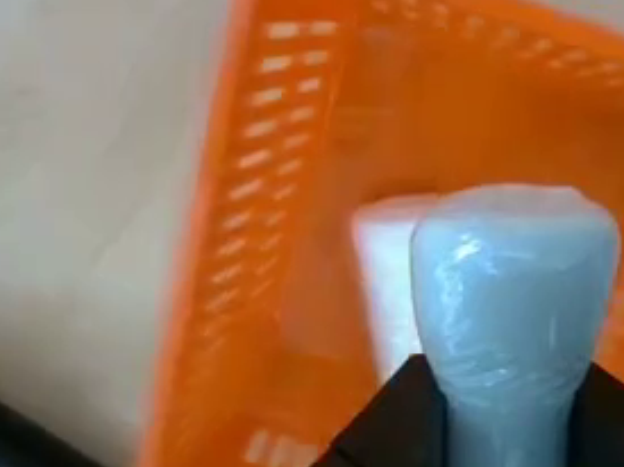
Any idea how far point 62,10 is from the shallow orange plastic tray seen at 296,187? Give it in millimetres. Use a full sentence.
The vector from point 62,10 to the shallow orange plastic tray seen at 296,187 has a length of 73 millimetres.

